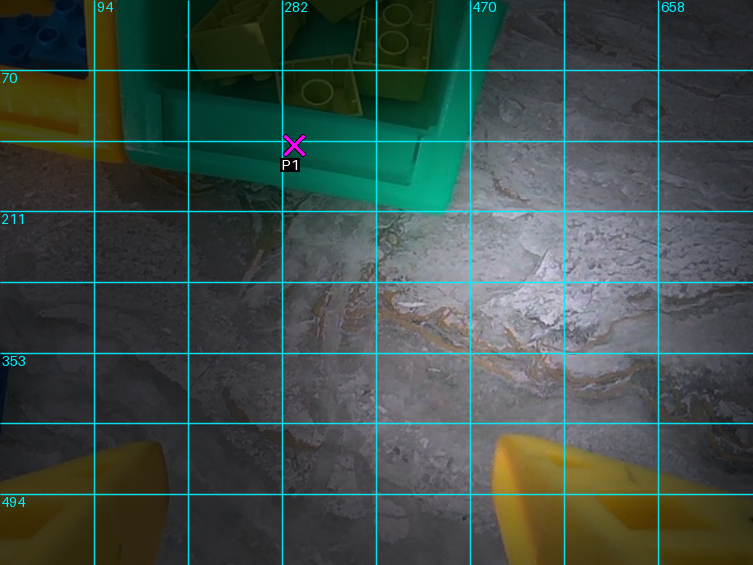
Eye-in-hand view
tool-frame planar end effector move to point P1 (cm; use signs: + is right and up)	-1.1, +3.1
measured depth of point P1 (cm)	18.5
